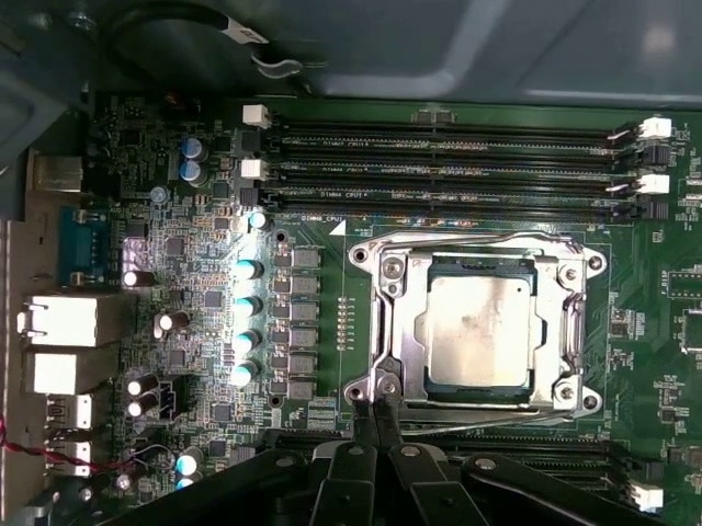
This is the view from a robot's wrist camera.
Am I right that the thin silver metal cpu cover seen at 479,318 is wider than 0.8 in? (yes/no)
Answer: Yes.
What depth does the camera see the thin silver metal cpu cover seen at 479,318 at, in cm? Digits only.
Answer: 16.6
